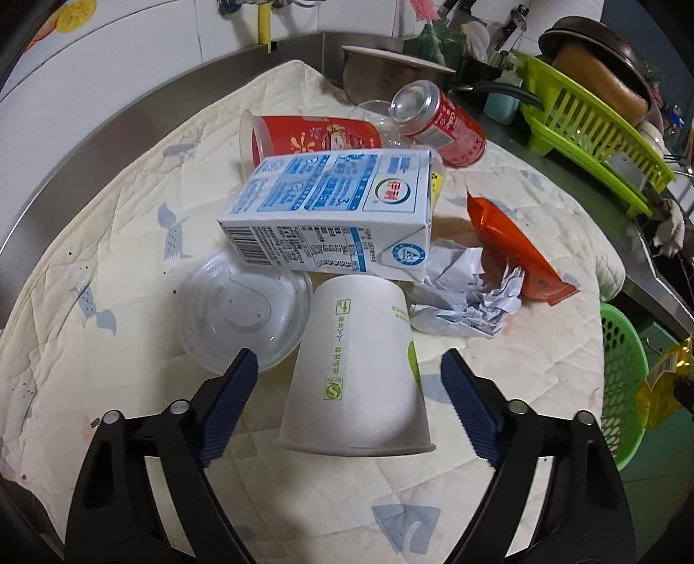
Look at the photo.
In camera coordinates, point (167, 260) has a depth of 19 centimetres.
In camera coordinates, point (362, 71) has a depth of 30 centimetres.
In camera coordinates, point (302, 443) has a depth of 9 centimetres.
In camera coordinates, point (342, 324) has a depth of 12 centimetres.
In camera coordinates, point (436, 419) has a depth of 14 centimetres.
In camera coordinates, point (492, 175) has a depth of 29 centimetres.
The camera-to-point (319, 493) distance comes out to 12 centimetres.
